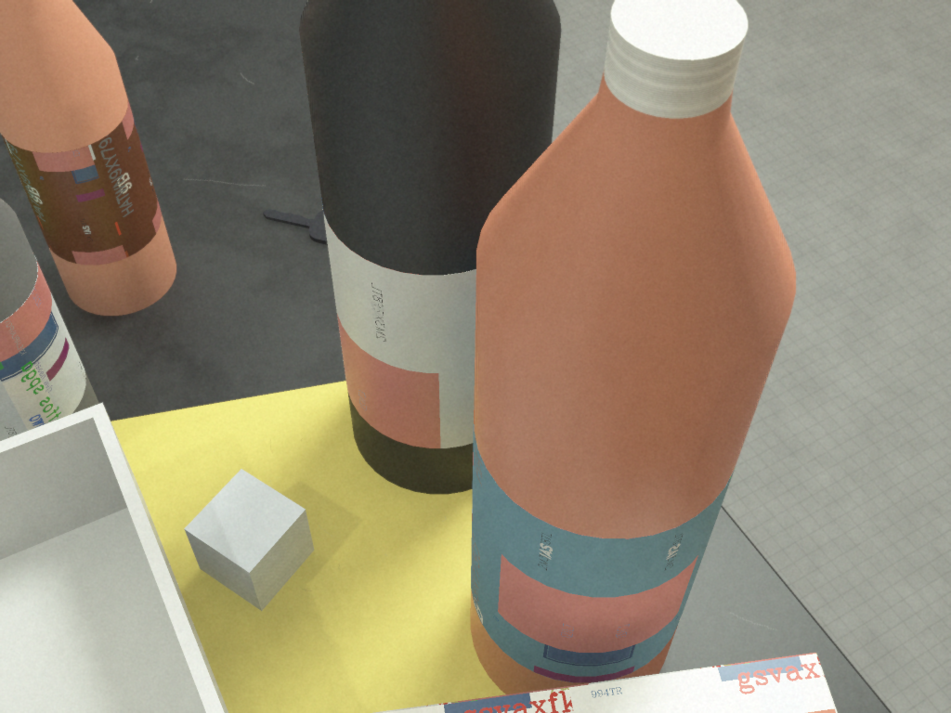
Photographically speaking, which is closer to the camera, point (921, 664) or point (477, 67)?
point (477, 67)

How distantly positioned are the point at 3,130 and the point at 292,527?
0.225m

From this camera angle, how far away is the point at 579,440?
30.3cm

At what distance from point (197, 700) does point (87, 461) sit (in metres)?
0.113

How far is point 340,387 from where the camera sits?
568 millimetres

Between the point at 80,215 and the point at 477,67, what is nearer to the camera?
the point at 477,67

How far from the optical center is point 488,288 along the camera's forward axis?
297 mm

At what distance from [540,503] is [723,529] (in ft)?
0.685

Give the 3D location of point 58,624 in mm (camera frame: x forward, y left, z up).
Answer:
(483, 181, -117)

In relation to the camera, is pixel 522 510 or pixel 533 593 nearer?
pixel 522 510

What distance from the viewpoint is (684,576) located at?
387mm

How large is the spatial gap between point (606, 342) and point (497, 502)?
10.1cm

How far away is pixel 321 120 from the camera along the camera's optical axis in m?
0.375

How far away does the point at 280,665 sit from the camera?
18.74 inches

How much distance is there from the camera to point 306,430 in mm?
551

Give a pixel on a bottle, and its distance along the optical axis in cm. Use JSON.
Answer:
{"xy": [619, 356], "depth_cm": 27.7}

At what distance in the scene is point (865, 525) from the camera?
145.6 cm

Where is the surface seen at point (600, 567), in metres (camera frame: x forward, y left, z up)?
(0.356, -0.040, -0.068)
